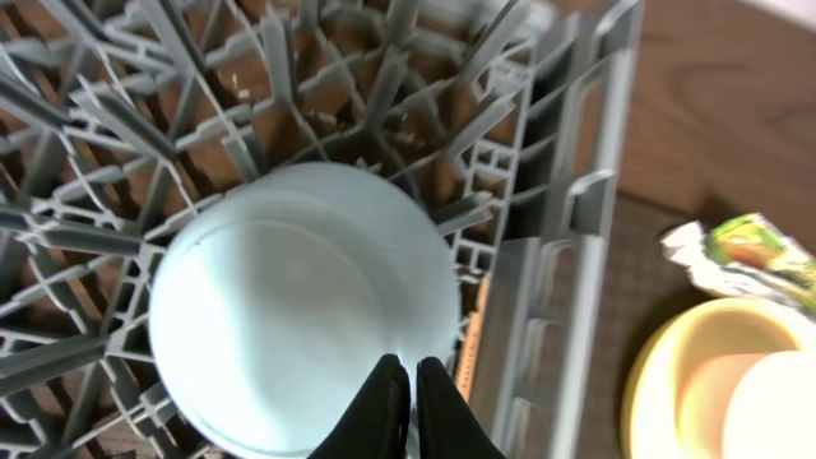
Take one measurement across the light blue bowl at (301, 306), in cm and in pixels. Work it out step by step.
Real span ~ 10.5 cm
Edge pixels: (160, 372), (445, 244)
Span in pixels = sqrt((445 - 160)**2 + (372 - 244)**2) = 312 px
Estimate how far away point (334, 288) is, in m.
0.124
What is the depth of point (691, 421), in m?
0.273
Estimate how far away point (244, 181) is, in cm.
24.1
